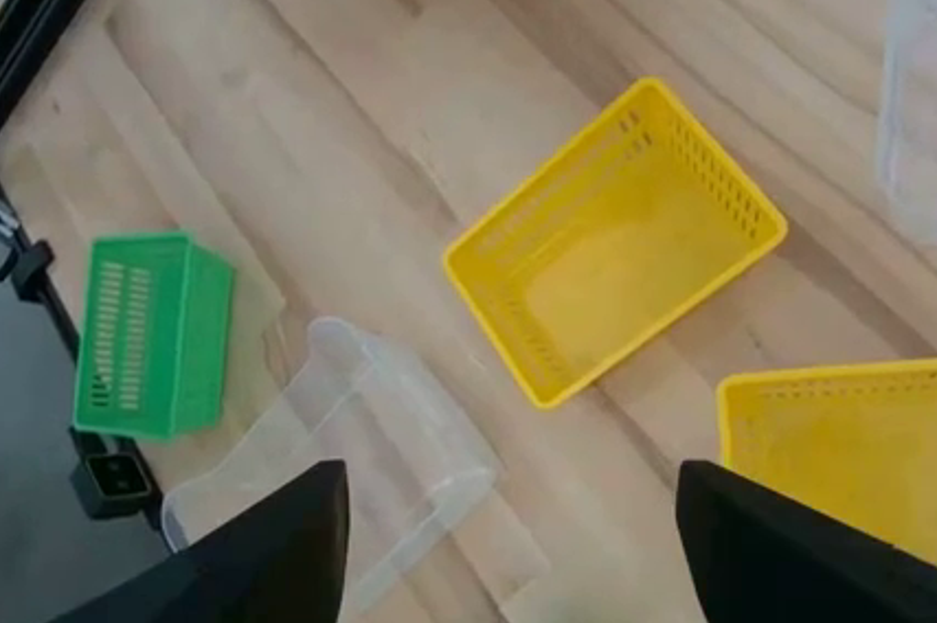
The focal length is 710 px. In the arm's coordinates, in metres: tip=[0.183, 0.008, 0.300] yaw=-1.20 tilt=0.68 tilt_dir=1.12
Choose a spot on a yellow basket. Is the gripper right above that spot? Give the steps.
Yellow basket: pixel (639, 220)
Where the gripper would land: (755, 460)
Gap right in the picture ≈ -0.056 m
Gap up in the picture ≈ 0.140 m
Picture right, in the arm's axes = (cos(yaw), sin(yaw)) = (cos(-1.20), sin(-1.20)) = (0.362, -0.932)
Picture up, in the arm's axes = (-sin(yaw), cos(yaw)) = (0.932, 0.362)
Move = gap right × picture right + gap up × picture up = -0.056 × (0.362, -0.932) + 0.140 × (0.932, 0.362) = (0.110, 0.103) m
New position = tip + move = (0.183, 0.008) + (0.110, 0.103) = (0.293, 0.111) m
Length of the move = √(0.110² + 0.103²) = 0.151 m
Lined up (within 0.02 m)? 0.151 ≥ 0.02, so no
